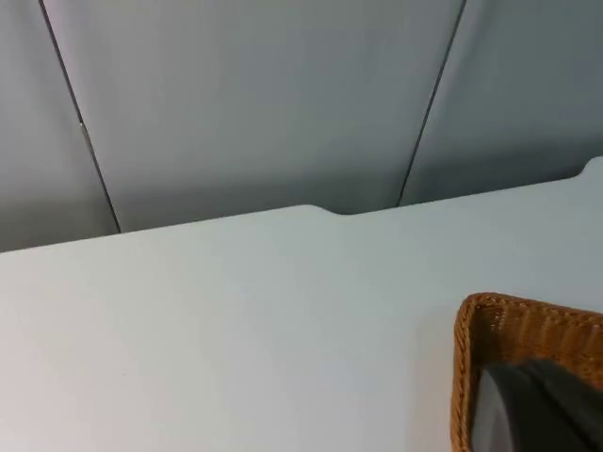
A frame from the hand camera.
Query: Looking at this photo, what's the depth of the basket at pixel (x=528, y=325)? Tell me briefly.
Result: About 63 cm.
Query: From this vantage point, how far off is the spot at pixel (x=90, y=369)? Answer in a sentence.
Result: I'd say 62 cm.
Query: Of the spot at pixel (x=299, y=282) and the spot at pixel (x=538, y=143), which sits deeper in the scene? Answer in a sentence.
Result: The spot at pixel (x=538, y=143) is more distant.
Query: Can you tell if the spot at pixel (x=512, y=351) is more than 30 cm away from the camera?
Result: Yep
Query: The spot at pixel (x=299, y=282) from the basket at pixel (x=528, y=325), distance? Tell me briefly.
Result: Close to 26 cm.
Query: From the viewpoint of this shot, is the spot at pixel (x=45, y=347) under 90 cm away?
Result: Yep
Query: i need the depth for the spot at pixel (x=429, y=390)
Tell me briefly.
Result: Roughly 62 cm from the viewpoint.
